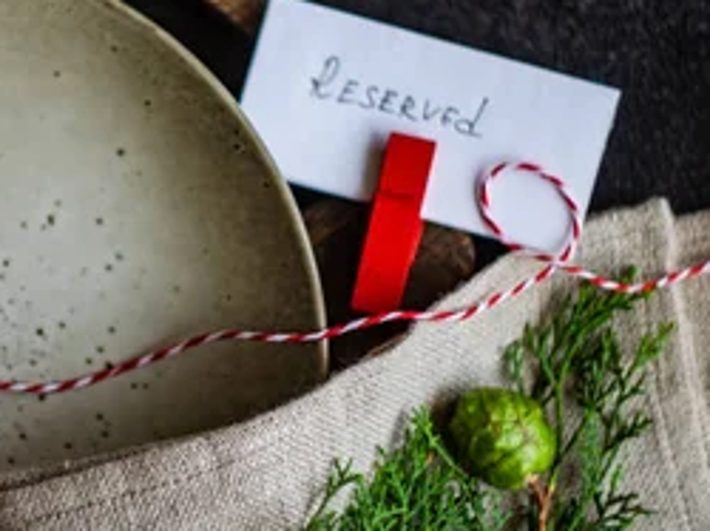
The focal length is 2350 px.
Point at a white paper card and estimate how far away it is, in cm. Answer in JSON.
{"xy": [424, 97], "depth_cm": 60.7}
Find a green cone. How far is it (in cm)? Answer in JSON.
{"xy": [501, 438], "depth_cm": 56.3}
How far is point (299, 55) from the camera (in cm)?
60.4
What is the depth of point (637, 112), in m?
0.613
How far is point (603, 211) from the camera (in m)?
0.606
